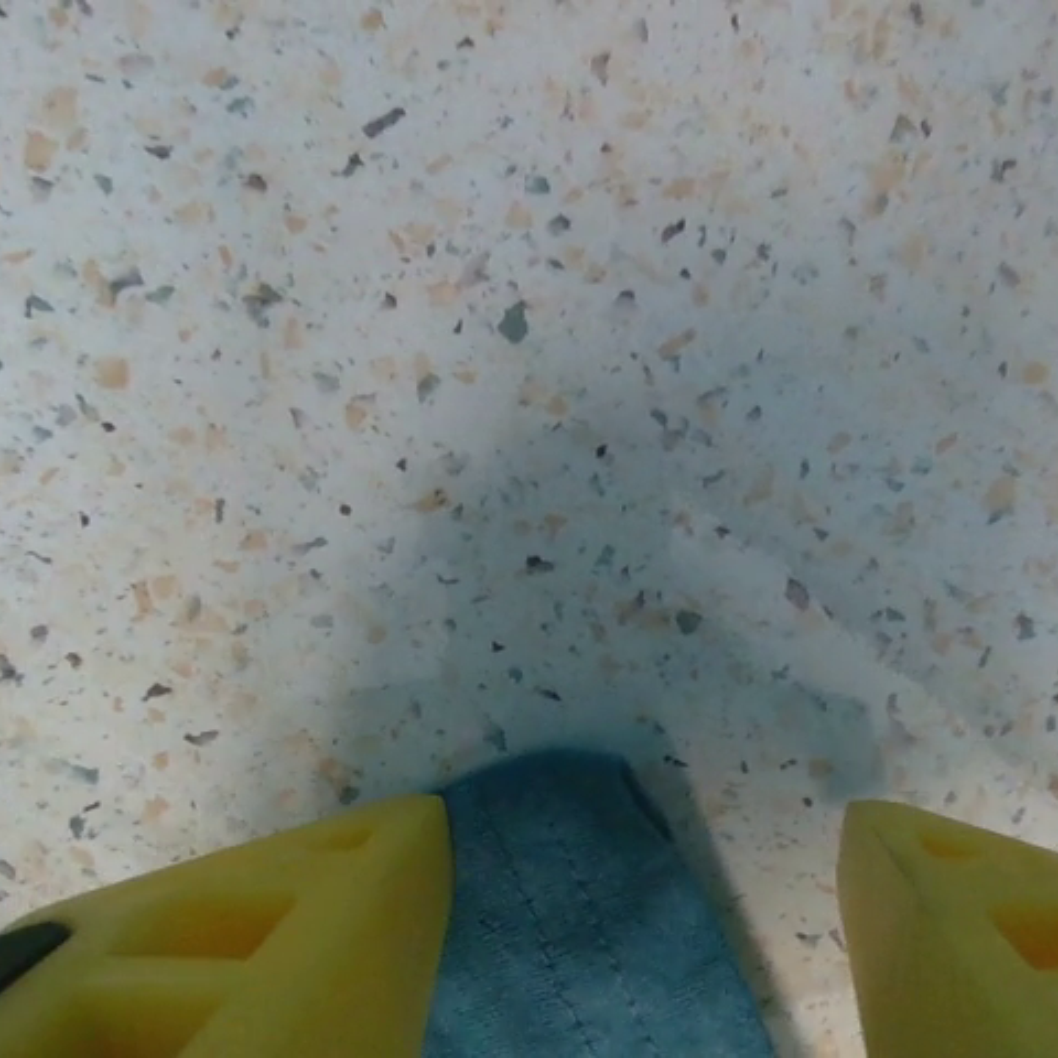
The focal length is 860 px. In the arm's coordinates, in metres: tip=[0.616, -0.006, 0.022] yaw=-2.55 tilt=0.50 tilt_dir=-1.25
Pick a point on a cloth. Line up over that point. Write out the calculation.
Cloth: pixel (585, 948)
Where the gripper would land: (640, 834)
Offset right in the image ≈ -0.007 m
Offset up in the image ≈ -0.014 m
Image right, in the arm's axes = (cos(yaw), sin(yaw)) = (cos(-2.55), sin(-2.55)) = (-0.830, -0.558)
Image up, in the arm's axes = (-sin(yaw), cos(yaw)) = (0.558, -0.830)
Move = offset right · image right + offset up · image up = -0.007 · (-0.830, -0.558) + (-0.014) · (0.558, -0.830) = (-0.002, 0.016) m
Target = tip + move = (0.616, -0.006) + (-0.002, 0.016) = (0.614, 0.010) m
Distance to move = √((-0.002)² + 0.016²) = 0.016 m
Lined up to begin with (within 0.02 m)? 0.016 < 0.02, so yes
